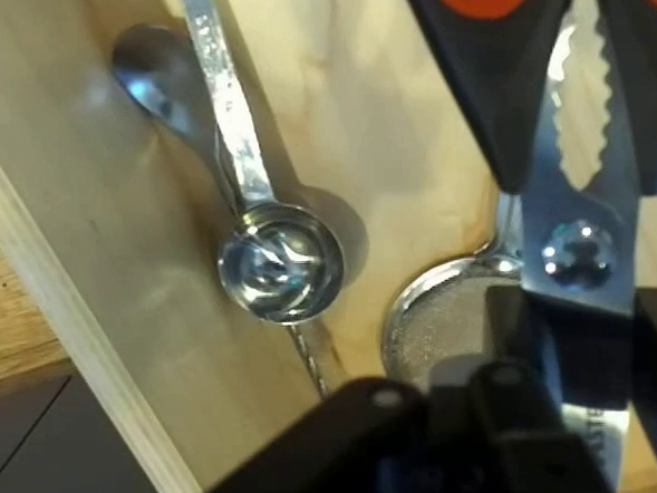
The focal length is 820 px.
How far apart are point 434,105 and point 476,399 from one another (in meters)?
0.166

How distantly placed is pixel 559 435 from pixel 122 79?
20.6 cm

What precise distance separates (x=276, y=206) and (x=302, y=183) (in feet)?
0.055

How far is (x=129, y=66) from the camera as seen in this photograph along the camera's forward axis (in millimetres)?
266

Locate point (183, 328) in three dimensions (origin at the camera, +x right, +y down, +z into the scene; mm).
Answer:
(-46, 27, 271)

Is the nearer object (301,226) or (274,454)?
(274,454)

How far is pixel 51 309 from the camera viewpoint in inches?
8.83

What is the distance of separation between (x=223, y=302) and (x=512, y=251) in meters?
0.105

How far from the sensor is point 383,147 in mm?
279

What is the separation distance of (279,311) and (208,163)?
5.6 cm

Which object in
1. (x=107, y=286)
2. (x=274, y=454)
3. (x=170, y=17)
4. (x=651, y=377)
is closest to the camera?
(x=274, y=454)

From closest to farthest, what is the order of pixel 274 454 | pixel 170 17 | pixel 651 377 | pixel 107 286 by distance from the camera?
pixel 274 454
pixel 651 377
pixel 107 286
pixel 170 17

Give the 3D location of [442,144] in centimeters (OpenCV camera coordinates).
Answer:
(3.9, -3.5, 27.6)

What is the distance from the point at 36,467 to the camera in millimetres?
860

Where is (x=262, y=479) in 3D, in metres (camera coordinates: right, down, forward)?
(-0.008, 0.029, 0.103)

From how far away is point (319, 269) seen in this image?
10.99 inches

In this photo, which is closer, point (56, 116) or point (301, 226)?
point (56, 116)

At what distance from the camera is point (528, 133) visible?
0.140 m

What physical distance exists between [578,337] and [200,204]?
6.77 inches

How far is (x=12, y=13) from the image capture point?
0.233 meters

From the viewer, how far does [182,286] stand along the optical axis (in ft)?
0.913

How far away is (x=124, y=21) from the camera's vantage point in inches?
10.67

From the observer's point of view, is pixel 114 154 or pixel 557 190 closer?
pixel 557 190
